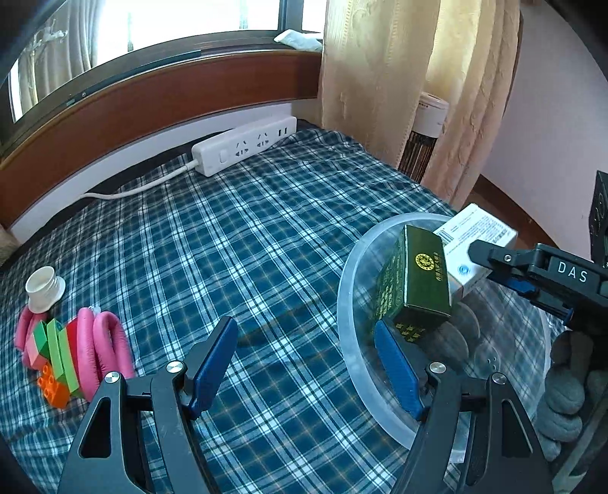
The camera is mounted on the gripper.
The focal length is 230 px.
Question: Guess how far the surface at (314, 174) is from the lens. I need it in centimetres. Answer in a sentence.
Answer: From the lens, the surface at (314, 174) is about 29.8 centimetres away.

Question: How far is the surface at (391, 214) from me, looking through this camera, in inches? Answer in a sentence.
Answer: The camera sees the surface at (391, 214) at a depth of 9.9 inches.

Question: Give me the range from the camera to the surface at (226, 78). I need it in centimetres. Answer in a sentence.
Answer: Measured from the camera, the surface at (226, 78) is 29.9 centimetres away.

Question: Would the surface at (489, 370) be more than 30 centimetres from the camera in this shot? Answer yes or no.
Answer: no

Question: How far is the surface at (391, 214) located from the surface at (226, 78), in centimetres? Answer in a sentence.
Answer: The surface at (391, 214) and the surface at (226, 78) sit about 35.2 centimetres from each other.

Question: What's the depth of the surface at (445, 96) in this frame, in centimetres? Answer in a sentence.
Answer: Relative to the camera, the surface at (445, 96) sits at a depth of 51.1 centimetres.

